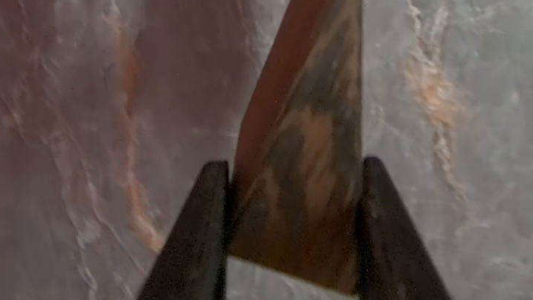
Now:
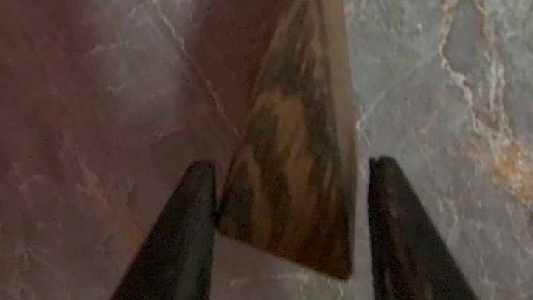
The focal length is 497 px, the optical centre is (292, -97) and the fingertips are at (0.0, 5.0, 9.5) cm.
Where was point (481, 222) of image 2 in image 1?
[399, 131]
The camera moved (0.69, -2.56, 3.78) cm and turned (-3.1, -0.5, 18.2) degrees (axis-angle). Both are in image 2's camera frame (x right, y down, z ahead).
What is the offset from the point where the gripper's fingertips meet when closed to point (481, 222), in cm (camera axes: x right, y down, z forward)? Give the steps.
In image 1: (399, 131)
Lens distortion: small
Corrected for the turn = (399, 131) rotated by (3.1, 0.5, -18.2) degrees = (462, 56)
Disparity in y = 56 - 222 = -166 px
Pixels from centre = 56 - (-97) = 153 px
Depth = (focal length * move down - pixels from centre * move ahead) / disparity = (497 * (-2.56) - 153 * 3.78) / (-166) = (-1272.32 - 578.34) / (-166) = -1850.66 / (-166) = 11.1 cm
Right of the camera ~ 4.2 cm
Down from the camera ~ 6.7 cm
From the fingertips = (right, down, depth) - fingertips = (4.2, 6.7, 11.1) - (0.0, 5.0, 9.5) = (4.2, 1.7, 1.6) cm
Would the fingertips close on that exact spot? no
